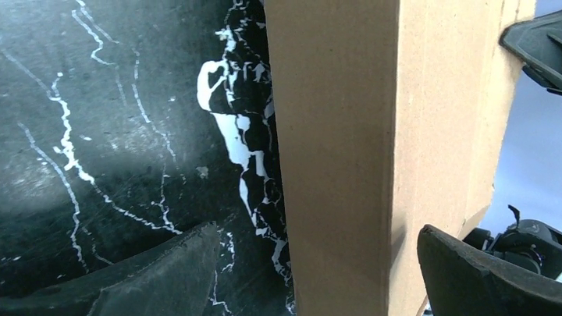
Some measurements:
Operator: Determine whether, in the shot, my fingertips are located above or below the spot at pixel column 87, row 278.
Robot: Above.
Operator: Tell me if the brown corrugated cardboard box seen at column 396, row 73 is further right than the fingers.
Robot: Yes.
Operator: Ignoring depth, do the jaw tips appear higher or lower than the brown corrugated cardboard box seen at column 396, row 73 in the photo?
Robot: Lower.
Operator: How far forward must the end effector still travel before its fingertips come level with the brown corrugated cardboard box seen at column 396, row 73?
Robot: About 1.9 cm.
